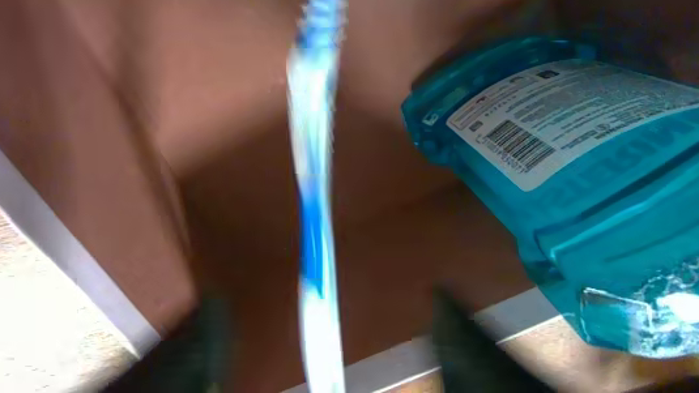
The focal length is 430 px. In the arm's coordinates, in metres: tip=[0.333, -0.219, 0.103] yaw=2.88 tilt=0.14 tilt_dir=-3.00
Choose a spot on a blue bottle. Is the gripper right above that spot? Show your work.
Blue bottle: at (593, 149)
Going straight down, the gripper lands at: (294, 137)
Gap right in the picture ≈ 0.074 m
Gap up in the picture ≈ 0.028 m (measured in the arm's xy plane; from this camera angle, the point appears below the landing spot)
Picture right, in the arm's axes = (cos(yaw), sin(yaw)) = (cos(2.88), sin(2.88)) = (-0.966, 0.259)
Picture up, in the arm's axes = (-sin(yaw), cos(yaw)) = (-0.259, -0.966)
Move = gap right * picture right + gap up * picture up = 0.074 * (-0.966, 0.259) + 0.028 * (-0.259, -0.966) = (-0.079, -0.008) m
Target = tip + move = (0.333, -0.219) + (-0.079, -0.008) = (0.254, -0.227) m
Length of the move = sqrt((-0.079)^2 + (-0.008)^2) = 0.079 m
Lined up (within 0.02 m)? 0.079 >= 0.02, so no
